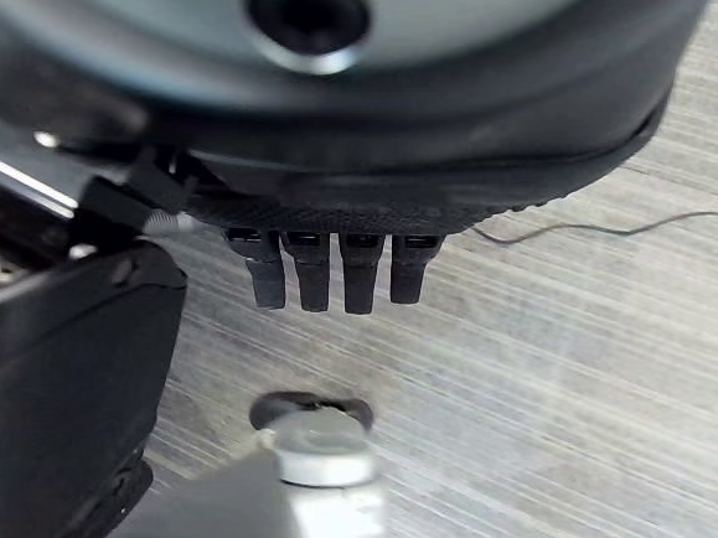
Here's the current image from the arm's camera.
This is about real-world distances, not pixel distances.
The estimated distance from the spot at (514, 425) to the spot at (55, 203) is 55.6 centimeters.
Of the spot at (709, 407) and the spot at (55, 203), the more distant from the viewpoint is the spot at (709, 407).
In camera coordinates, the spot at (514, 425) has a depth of 50.2 centimeters.
